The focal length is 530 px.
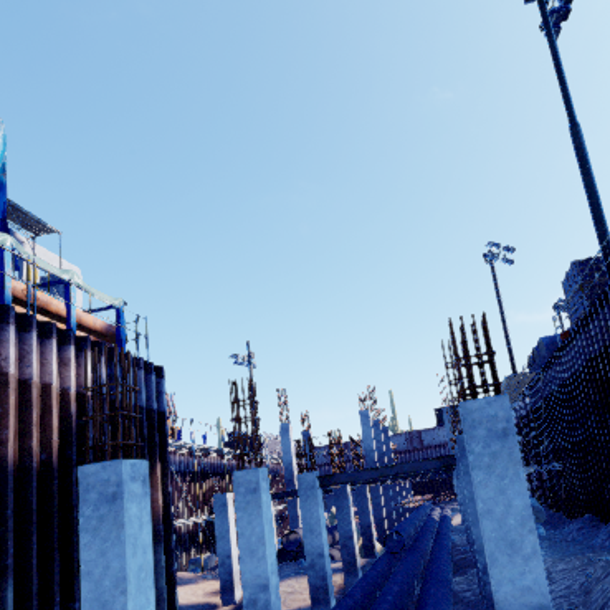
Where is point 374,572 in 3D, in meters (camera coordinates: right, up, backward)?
(1.74, -6.69, -12.33)

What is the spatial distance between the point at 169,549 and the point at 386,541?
658cm

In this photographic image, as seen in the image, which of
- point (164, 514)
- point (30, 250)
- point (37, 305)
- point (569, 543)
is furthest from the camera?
point (30, 250)

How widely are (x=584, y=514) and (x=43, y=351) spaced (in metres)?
18.1

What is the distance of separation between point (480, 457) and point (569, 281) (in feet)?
49.6

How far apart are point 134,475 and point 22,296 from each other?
6.19 metres

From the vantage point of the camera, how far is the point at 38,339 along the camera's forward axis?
1094 centimetres

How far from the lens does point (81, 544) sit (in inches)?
273

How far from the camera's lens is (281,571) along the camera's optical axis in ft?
76.0

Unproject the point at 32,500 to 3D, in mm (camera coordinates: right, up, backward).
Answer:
(-4509, -3386, -9529)

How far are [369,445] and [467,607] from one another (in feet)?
54.8

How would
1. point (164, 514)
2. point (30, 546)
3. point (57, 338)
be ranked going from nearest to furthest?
point (30, 546) → point (57, 338) → point (164, 514)

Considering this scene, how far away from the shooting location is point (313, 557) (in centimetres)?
1539

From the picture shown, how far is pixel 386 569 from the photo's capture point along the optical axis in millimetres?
13253

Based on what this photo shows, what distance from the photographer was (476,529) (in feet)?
32.8

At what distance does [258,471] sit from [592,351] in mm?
9957

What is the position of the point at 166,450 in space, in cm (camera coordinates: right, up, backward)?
(-344, -383, -1400)

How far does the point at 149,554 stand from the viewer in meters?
7.18

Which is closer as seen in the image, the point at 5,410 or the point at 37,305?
the point at 5,410

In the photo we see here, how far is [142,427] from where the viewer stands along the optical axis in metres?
13.3

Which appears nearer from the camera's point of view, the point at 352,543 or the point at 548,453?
the point at 352,543

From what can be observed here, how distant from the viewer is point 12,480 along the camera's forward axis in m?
9.27

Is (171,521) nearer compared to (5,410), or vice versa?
(5,410)
